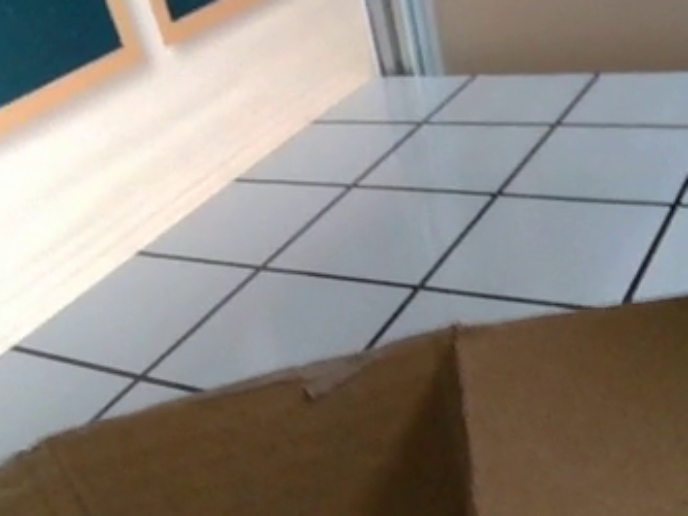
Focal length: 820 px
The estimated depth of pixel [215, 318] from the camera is 0.424 m.
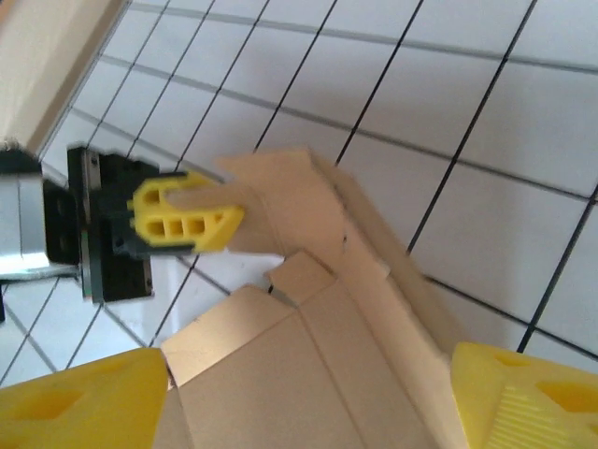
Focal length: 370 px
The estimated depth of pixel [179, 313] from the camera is 0.391 m.
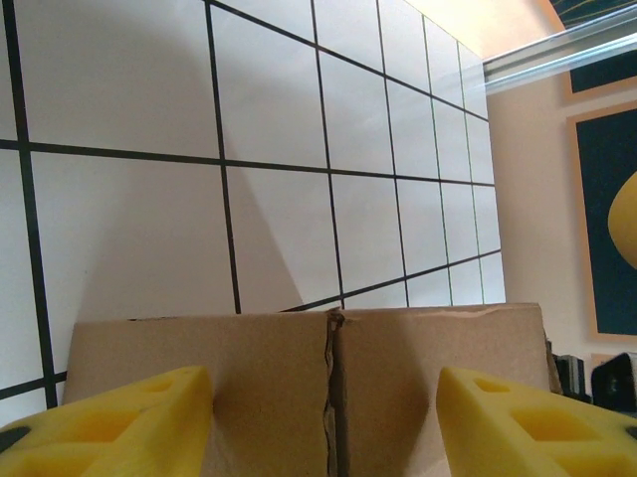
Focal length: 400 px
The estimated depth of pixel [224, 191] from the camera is 0.238 m.
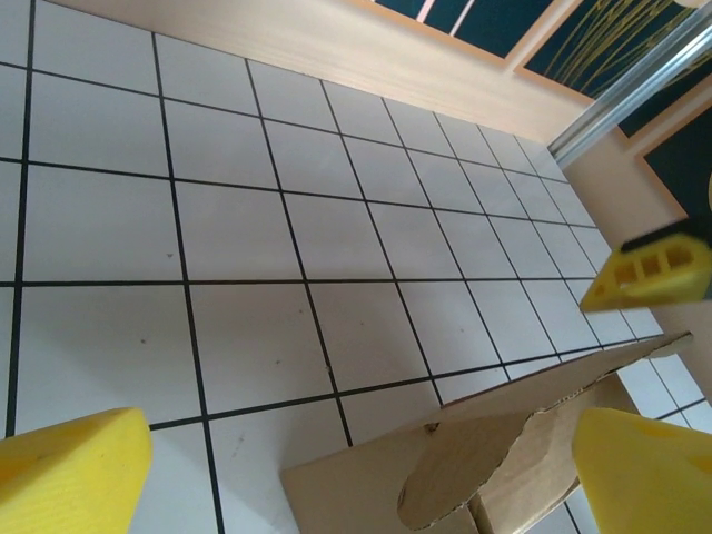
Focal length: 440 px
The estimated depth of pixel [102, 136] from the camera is 0.356 m.
